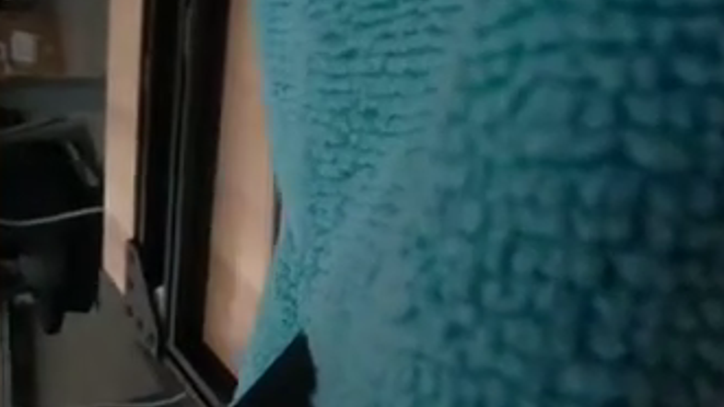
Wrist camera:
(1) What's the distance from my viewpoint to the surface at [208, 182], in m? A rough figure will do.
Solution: The surface at [208, 182] sits about 0.40 metres away.
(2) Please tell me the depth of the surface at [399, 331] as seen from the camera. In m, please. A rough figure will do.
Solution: It's about 0.06 metres away.
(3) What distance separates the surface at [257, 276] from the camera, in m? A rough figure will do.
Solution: It's roughly 0.36 metres from the lens.
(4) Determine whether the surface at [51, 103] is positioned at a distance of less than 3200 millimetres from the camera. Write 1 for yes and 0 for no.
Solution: 1
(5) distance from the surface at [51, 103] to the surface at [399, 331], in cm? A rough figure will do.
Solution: Estimated: 199 centimetres.
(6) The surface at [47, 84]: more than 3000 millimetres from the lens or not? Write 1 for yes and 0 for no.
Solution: 0
